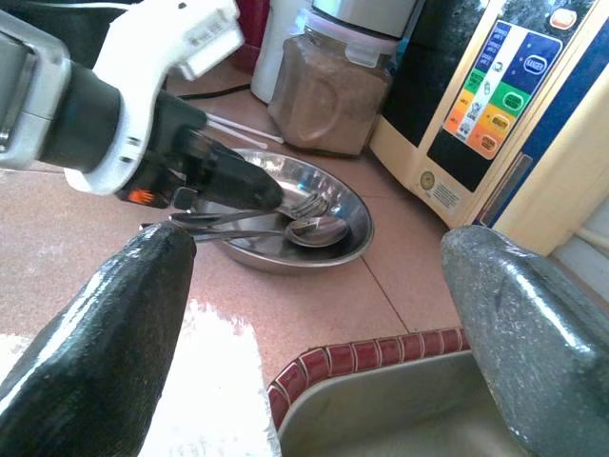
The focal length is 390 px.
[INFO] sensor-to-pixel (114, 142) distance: 183 mm
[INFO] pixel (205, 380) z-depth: 171 mm
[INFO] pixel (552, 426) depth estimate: 61 mm
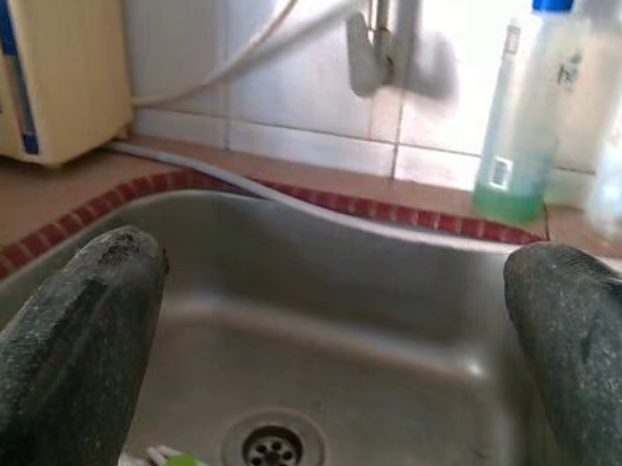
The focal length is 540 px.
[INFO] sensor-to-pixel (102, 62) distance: 532 mm
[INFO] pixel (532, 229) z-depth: 474 mm
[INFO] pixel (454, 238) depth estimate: 464 mm
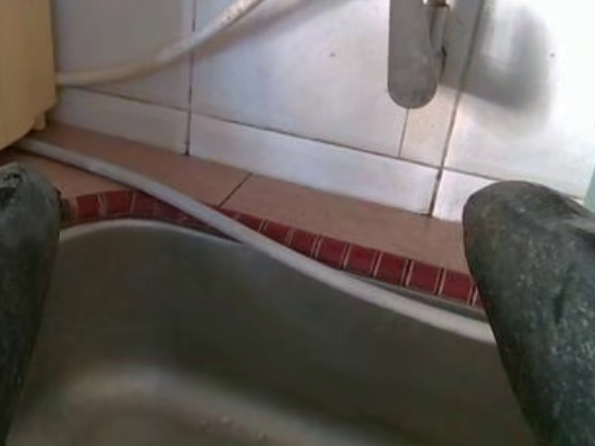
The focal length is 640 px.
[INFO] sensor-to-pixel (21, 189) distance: 84 mm
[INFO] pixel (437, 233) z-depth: 445 mm
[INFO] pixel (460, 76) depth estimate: 416 mm
